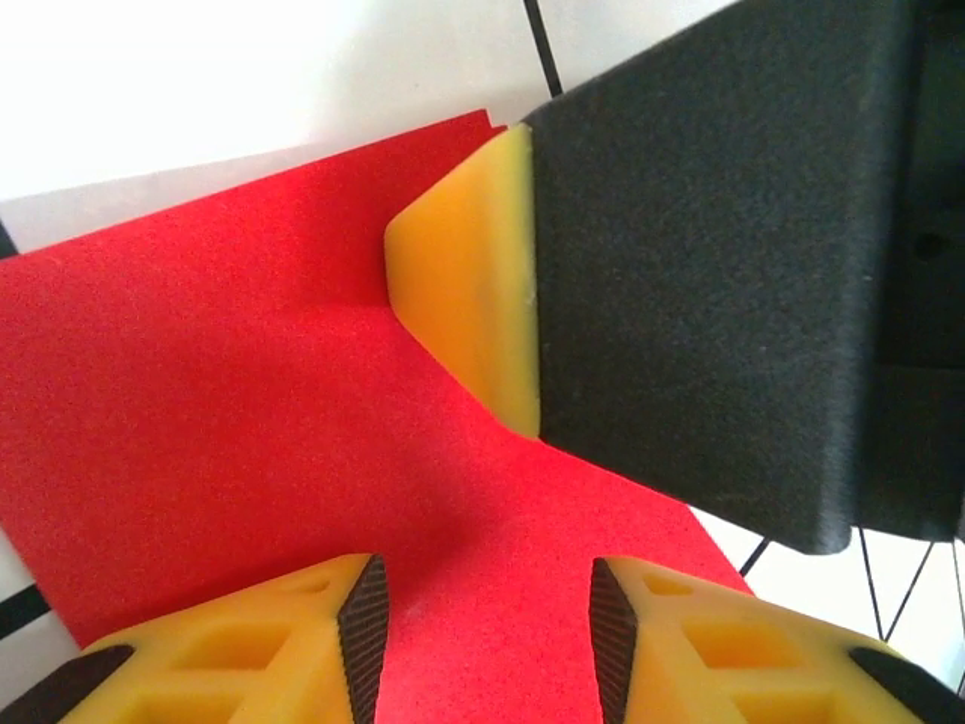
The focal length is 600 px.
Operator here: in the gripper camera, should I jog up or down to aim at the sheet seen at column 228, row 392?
up
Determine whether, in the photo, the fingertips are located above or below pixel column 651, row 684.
above
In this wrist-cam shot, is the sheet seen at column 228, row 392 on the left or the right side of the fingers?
left
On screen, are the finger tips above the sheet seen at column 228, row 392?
no
